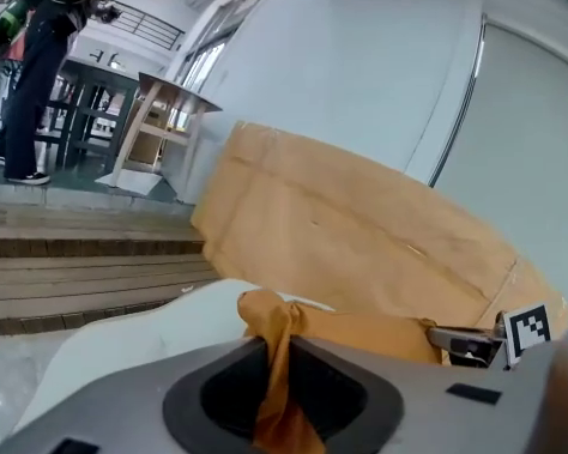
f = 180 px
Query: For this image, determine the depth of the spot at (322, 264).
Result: approximately 74.5 centimeters
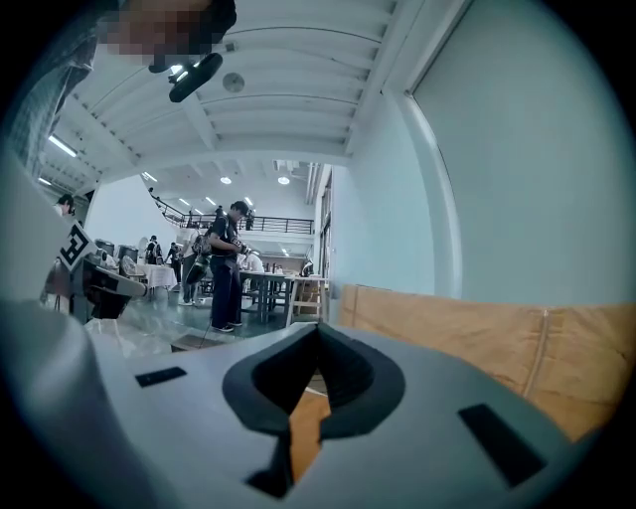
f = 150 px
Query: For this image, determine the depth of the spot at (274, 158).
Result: approximately 183.6 centimeters
